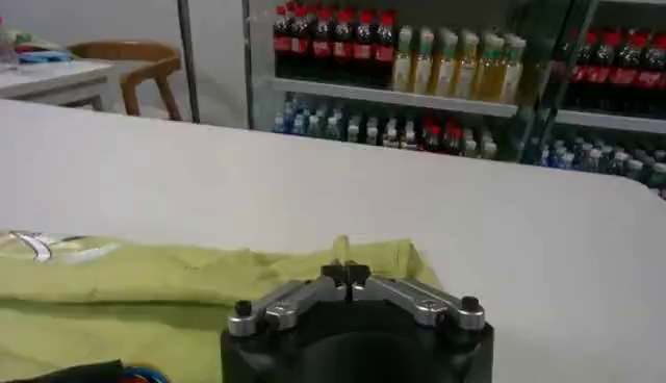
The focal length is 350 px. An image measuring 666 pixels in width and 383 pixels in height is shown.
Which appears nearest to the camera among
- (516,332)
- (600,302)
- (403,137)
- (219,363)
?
(219,363)

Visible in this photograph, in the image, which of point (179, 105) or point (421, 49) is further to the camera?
point (179, 105)

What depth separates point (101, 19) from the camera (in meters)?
1.886

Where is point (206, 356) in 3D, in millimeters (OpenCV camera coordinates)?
(-83, 101, 218)

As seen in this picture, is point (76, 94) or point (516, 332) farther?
point (76, 94)

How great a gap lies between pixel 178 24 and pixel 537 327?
210.1 centimetres

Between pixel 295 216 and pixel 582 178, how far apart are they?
43.6 cm

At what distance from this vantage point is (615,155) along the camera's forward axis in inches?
47.17

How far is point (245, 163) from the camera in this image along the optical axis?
47.0 centimetres

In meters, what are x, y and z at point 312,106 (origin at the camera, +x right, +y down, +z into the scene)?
(-0.105, -0.394, 1.489)

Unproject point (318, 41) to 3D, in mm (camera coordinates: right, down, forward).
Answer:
(-62, -542, 1188)

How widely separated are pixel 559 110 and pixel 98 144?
4.095ft

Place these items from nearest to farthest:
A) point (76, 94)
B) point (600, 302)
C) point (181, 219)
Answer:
1. point (600, 302)
2. point (181, 219)
3. point (76, 94)

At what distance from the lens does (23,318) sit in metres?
0.233

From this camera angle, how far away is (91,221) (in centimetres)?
33.5

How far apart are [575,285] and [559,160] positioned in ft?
3.662

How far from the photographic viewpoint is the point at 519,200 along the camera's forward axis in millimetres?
434

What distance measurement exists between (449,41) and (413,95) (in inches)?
7.85

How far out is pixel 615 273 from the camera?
0.322 meters

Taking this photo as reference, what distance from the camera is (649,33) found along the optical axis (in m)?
1.068

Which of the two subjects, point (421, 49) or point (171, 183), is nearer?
point (171, 183)

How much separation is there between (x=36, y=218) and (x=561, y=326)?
1.569 ft

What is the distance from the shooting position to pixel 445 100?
117.1 centimetres
